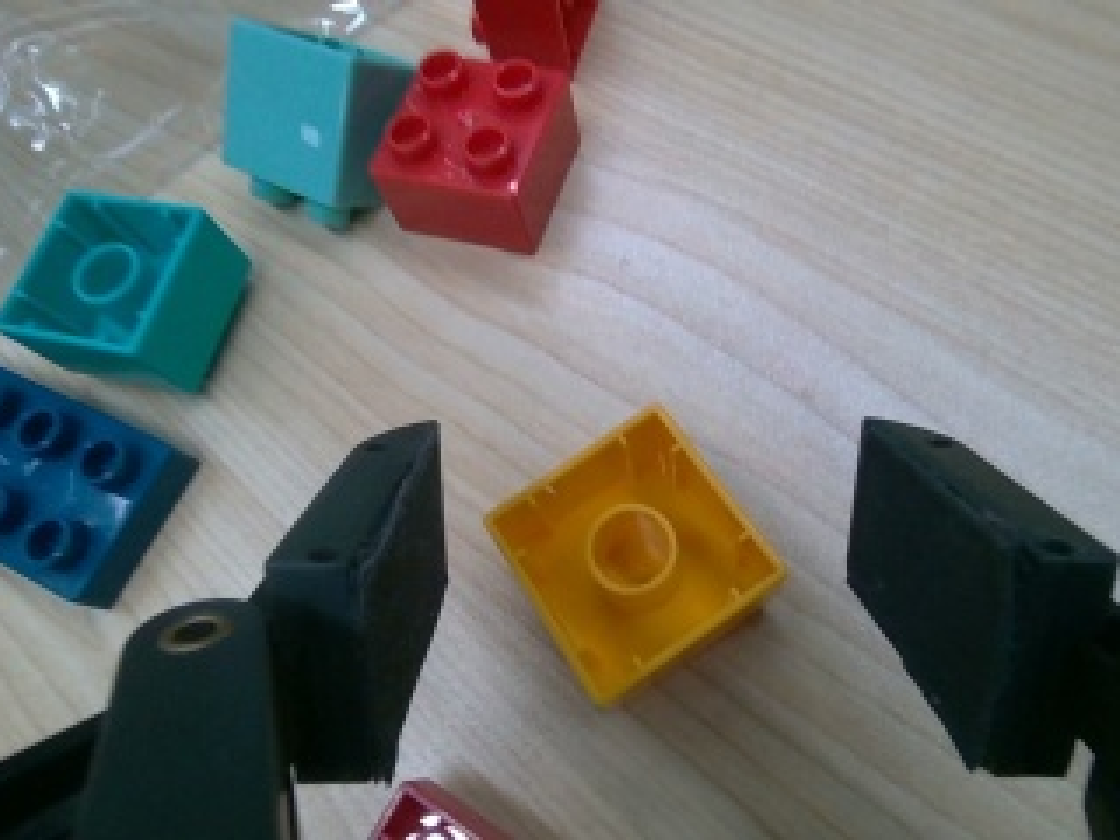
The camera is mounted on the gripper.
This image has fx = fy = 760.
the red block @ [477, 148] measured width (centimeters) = 3.6
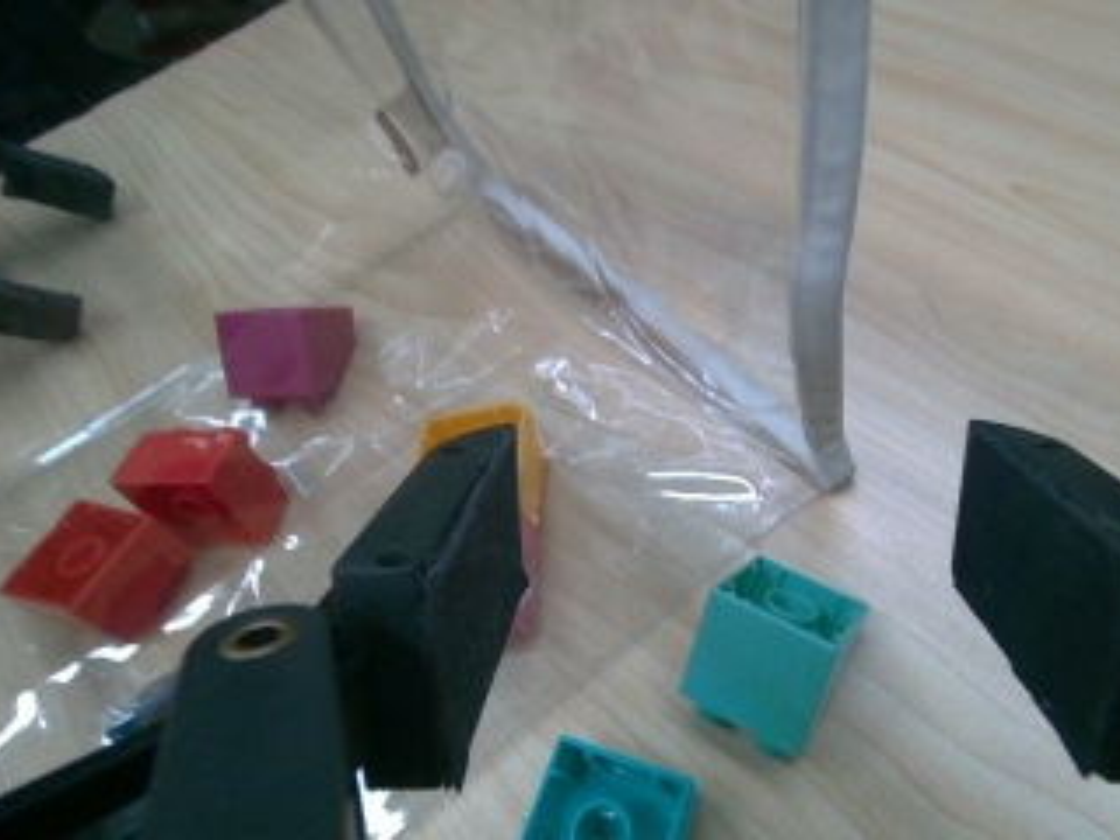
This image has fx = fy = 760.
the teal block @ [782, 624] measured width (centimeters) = 3.1
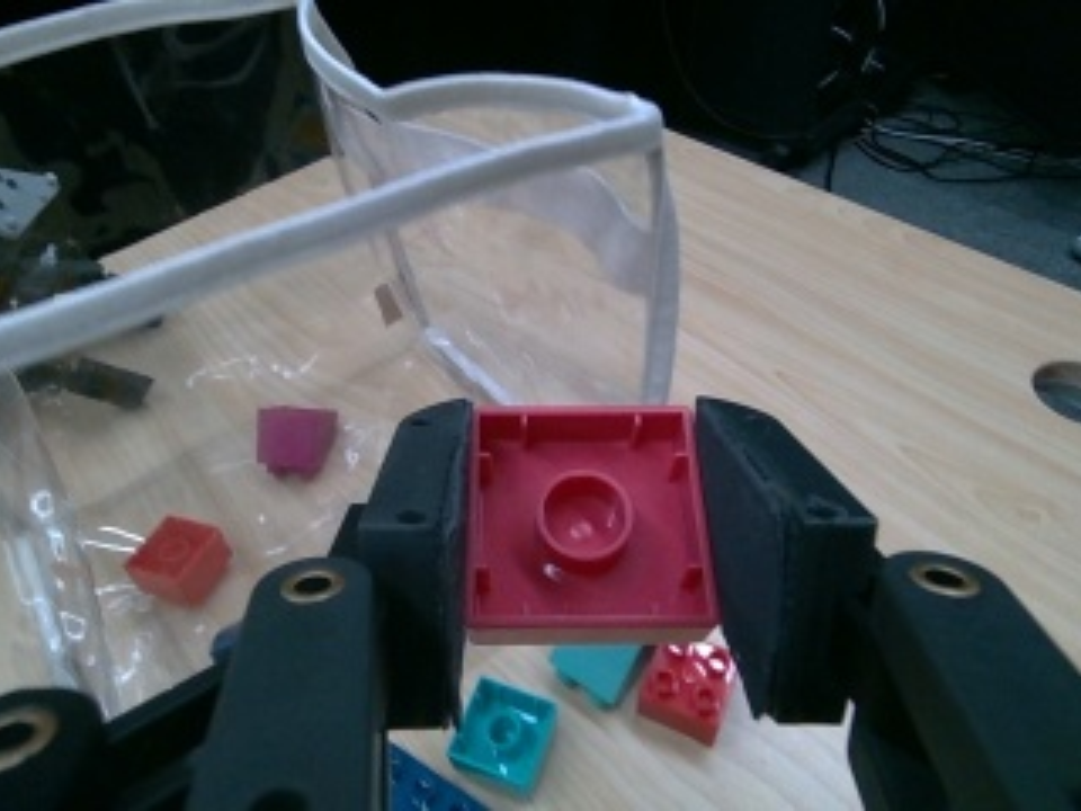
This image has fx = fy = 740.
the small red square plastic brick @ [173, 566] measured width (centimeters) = 3.8
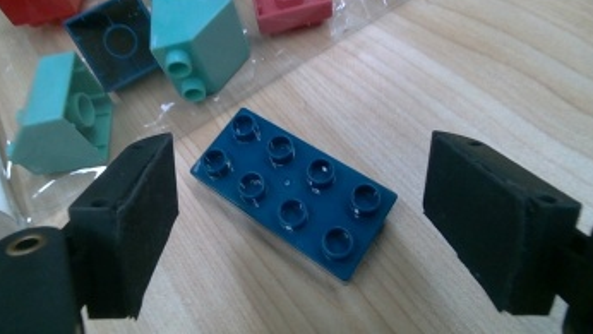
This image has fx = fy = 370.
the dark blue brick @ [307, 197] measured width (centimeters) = 3.0
